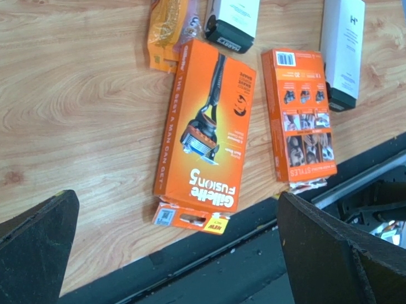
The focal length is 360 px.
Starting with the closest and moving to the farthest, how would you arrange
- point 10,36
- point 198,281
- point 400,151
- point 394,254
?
point 394,254
point 10,36
point 198,281
point 400,151

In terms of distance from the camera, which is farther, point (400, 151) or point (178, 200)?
point (400, 151)

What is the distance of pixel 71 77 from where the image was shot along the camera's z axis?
34.1 centimetres

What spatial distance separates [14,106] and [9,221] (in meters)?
0.24

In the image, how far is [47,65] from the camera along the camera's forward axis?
328mm

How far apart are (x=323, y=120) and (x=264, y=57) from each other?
123 mm

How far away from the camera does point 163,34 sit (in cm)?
37.5

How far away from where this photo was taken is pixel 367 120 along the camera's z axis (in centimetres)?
62.2

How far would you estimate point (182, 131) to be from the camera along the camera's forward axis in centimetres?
37.4

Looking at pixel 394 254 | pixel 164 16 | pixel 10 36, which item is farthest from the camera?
pixel 164 16

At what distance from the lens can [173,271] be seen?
15.53 inches

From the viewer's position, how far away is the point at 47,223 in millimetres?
111

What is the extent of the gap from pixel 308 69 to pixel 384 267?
46.3cm

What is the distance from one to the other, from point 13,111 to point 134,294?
21.6cm

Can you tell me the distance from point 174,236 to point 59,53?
0.726 feet

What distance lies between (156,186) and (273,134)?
190 mm

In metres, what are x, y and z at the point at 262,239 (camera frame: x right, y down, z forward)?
(0.074, 0.111, 0.461)

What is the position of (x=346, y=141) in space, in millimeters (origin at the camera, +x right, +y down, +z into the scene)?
(224, -16, 582)

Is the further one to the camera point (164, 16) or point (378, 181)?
point (378, 181)

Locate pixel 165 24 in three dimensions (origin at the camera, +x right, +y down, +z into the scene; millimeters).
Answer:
(-40, -133, 373)

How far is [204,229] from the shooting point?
1.326 feet

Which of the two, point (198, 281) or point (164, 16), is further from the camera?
point (198, 281)

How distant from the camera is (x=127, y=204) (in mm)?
363
